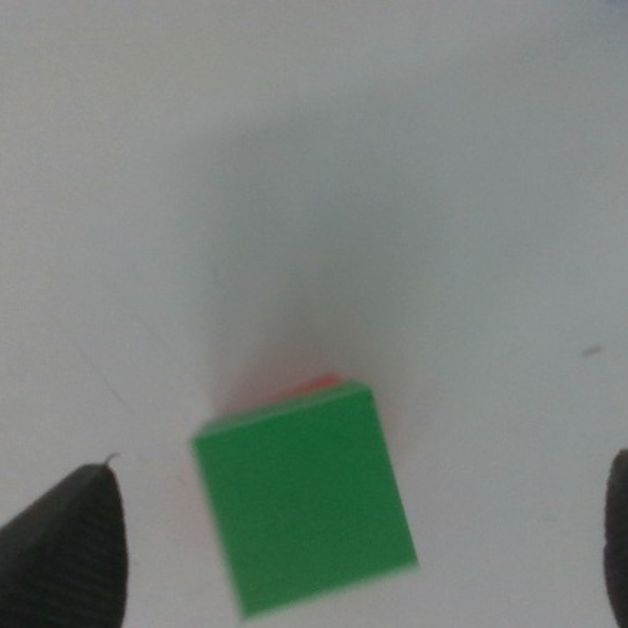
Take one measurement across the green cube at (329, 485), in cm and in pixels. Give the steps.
Real size: about 4.8 cm
Edges: (215, 519), (392, 467)
Size in the image = sqrt((392 - 215)^2 + (519 - 467)^2) = 184 px
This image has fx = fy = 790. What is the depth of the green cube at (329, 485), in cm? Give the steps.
Distance = focal length * real size / size in the image = 790 * 4.8 / 184 = 20.6 cm
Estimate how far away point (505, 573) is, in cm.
31.4
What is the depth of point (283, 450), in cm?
20.4
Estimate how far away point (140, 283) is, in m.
0.31
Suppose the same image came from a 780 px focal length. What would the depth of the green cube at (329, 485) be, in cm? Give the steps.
Distance = focal length * real size / size in the image = 780 * 4.8 / 184 = 20.3 cm
